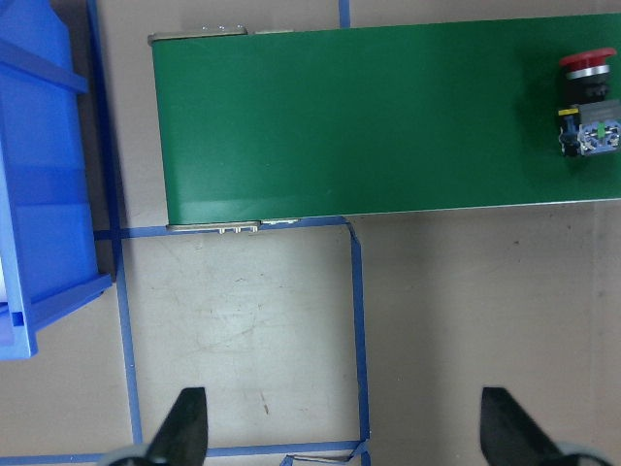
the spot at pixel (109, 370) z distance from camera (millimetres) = 470
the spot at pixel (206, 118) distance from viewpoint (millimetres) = 372
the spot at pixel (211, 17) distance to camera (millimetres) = 429
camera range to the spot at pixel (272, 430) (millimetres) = 475
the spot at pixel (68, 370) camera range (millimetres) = 470
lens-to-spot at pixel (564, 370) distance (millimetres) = 467
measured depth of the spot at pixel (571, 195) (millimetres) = 376
